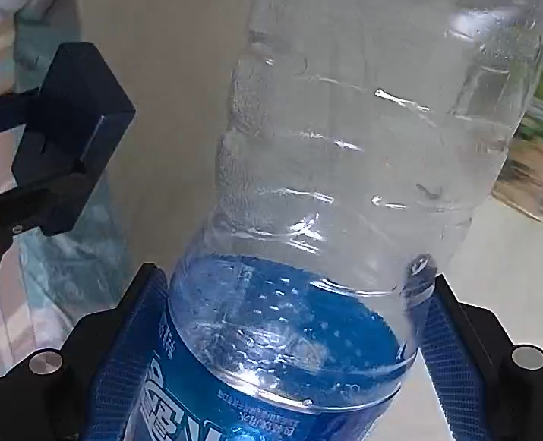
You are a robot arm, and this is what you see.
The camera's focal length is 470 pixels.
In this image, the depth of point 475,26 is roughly 11.8 cm.
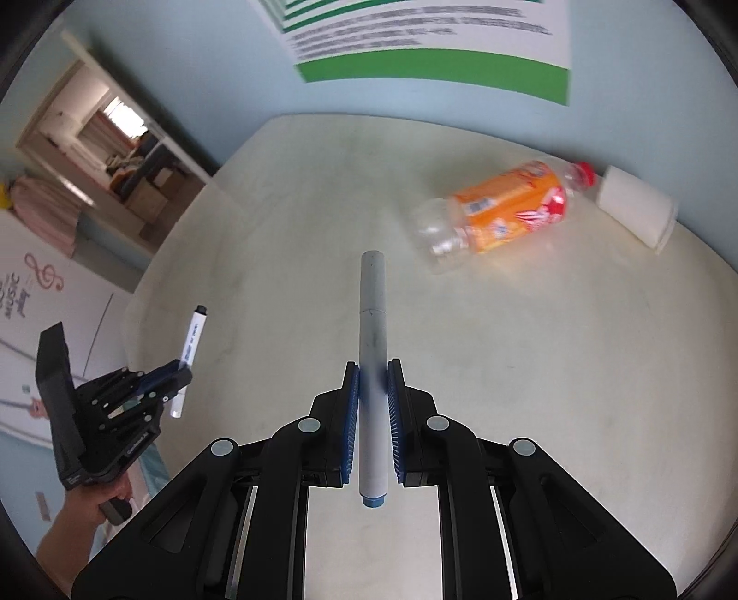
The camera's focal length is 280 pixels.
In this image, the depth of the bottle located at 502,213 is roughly 24.1 cm.
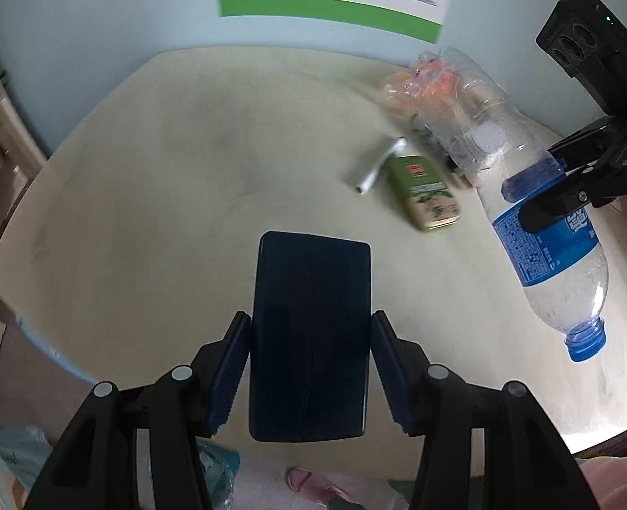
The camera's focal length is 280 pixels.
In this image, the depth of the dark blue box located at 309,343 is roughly 10.8 cm.
